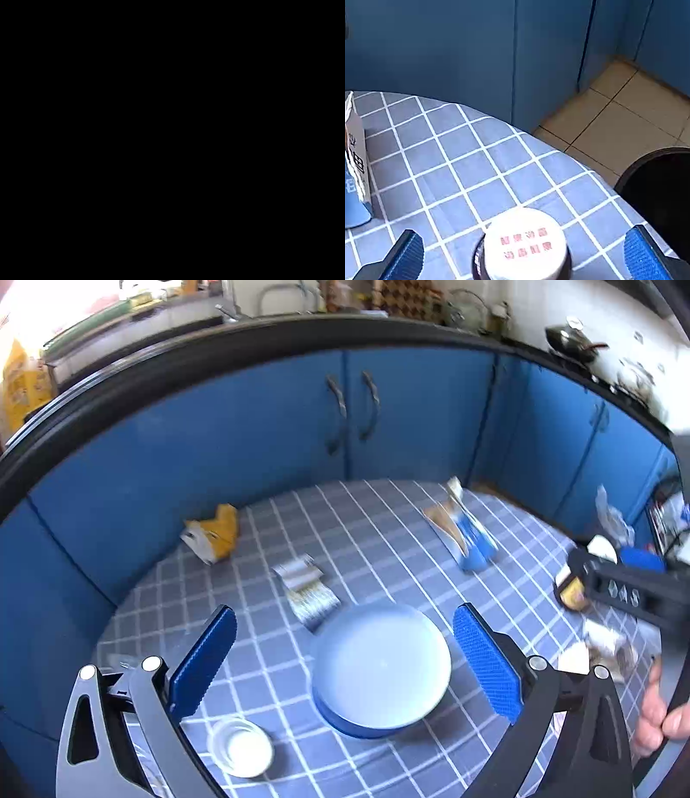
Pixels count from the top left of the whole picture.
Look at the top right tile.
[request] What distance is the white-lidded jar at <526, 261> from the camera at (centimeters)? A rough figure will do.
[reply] 10 cm
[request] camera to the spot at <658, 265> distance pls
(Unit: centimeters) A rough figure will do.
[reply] 8 cm
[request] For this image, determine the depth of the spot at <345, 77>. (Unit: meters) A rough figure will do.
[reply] 0.36 m
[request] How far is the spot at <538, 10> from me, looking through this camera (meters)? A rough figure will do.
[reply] 0.65 m
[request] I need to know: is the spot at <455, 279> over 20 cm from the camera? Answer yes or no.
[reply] no
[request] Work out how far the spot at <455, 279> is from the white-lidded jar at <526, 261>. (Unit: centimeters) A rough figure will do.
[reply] 8 cm
